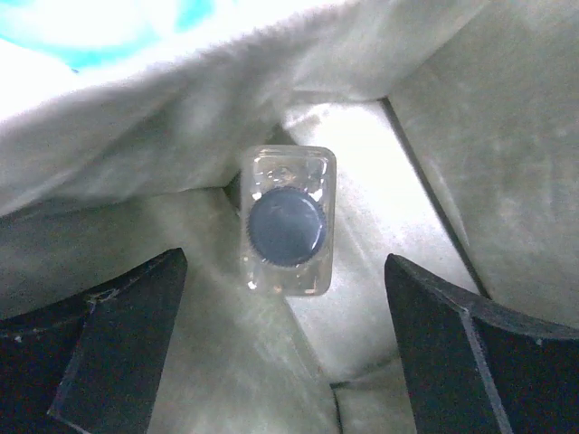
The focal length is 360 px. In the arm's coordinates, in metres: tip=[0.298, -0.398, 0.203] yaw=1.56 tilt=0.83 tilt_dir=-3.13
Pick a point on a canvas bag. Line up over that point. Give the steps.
Canvas bag: pixel (507, 136)
Spot straight below the gripper: (284, 257)
Error right in the picture ~ 0.124 m
Error up in the picture ~ 0.062 m
Picture right, in the arm's axes = (cos(yaw), sin(yaw)) = (cos(1.56), sin(1.56)) = (0.011, 1.000)
Picture up, in the arm's axes = (-sin(yaw), cos(yaw)) = (-1.000, 0.011)
Move = error right * picture right + error up * picture up = 0.124 * (0.011, 1.000) + 0.062 * (-1.000, 0.011) = (-0.061, 0.125) m
Target = tip + move = (0.298, -0.398) + (-0.061, 0.125) = (0.237, -0.273) m
Length of the move = sqrt((-0.061)**2 + 0.125**2) = 0.139 m
Lined up before the move (within 0.02 m)? 0.139 >= 0.02, so no
